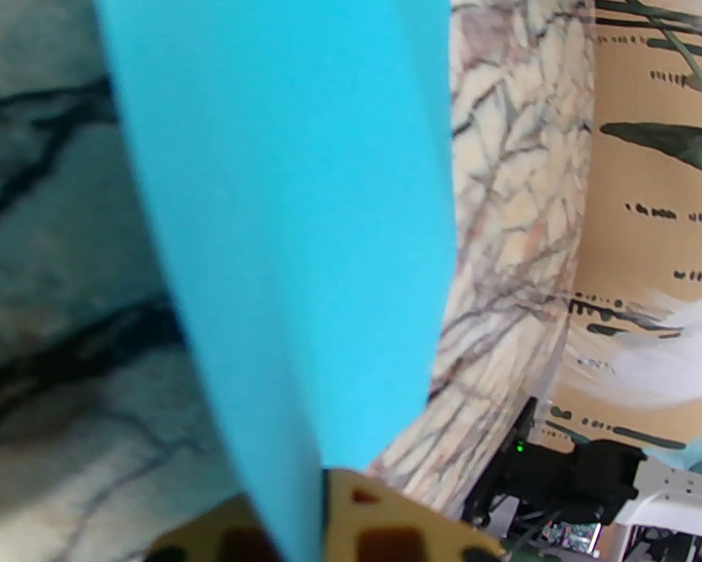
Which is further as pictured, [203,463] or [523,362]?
[523,362]

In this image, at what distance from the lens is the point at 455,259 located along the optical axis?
23.5 cm

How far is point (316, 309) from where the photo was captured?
5.72 inches

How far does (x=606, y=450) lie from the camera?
438 mm

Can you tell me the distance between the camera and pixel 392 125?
0.518 ft

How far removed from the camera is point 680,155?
22.40 inches

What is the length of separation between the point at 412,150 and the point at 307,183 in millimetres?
59

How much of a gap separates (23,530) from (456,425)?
10.67 inches

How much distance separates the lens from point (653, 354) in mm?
675

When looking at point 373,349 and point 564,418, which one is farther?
point 564,418

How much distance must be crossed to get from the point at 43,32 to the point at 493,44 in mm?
217

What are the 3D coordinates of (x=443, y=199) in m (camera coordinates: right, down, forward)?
(0.038, -0.033, 0.206)

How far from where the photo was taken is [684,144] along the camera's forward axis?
0.560 meters

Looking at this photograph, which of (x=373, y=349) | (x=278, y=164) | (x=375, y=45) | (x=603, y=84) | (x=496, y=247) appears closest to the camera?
(x=278, y=164)

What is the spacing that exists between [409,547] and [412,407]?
16.1 centimetres

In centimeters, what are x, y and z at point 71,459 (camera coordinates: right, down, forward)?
(-5.7, 3.8, 8.8)

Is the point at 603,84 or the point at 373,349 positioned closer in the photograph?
the point at 373,349

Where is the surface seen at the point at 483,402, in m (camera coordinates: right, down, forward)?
(0.098, 0.091, 0.360)

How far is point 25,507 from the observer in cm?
7.9

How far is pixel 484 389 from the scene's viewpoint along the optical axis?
1.150 ft

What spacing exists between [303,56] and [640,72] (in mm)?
647

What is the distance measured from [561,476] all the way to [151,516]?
444mm

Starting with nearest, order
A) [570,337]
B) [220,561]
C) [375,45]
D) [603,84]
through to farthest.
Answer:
[220,561] < [375,45] < [603,84] < [570,337]
